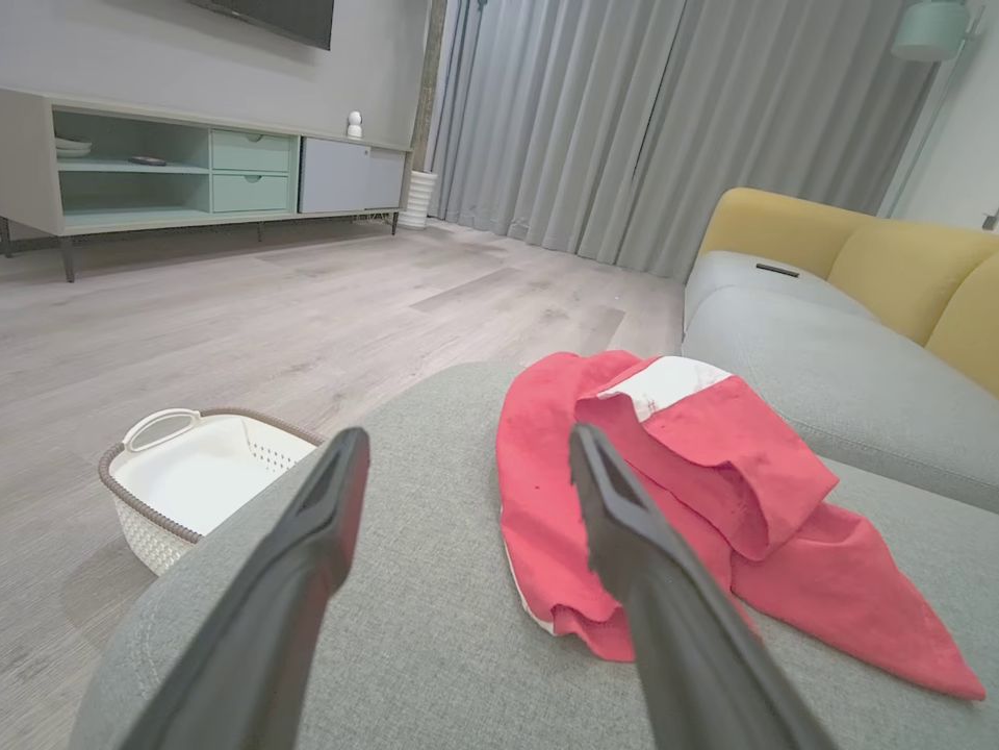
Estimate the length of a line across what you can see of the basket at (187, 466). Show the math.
Real size ≈ 25.5 cm
Edges: (120, 522), (255, 411)
Size in pixels = √((255 - 120)² + (522 - 411)²) = 175 px
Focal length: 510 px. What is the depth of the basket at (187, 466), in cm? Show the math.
Distance from the camera = focal length × real size / size in pixels = 510 × 25.5 / 175 = 74.3 cm
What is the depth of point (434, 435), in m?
0.417
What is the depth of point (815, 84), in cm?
300.0
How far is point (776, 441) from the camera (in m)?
0.363
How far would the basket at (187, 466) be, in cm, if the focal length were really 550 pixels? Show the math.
Distance from the camera = focal length × real size / size in pixels = 550 × 25.5 / 175 = 80.1 cm
